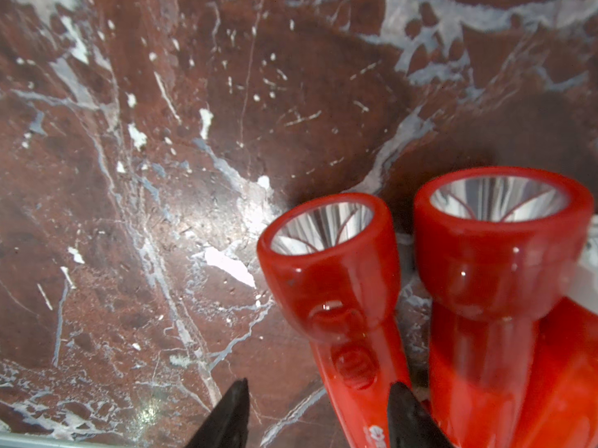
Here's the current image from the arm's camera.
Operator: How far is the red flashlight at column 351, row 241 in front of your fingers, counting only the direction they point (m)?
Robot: 0.006 m
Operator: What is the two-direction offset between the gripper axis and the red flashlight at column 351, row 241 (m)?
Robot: right by 0.009 m / up by 0.052 m
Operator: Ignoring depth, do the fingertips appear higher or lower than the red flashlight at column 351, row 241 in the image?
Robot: lower
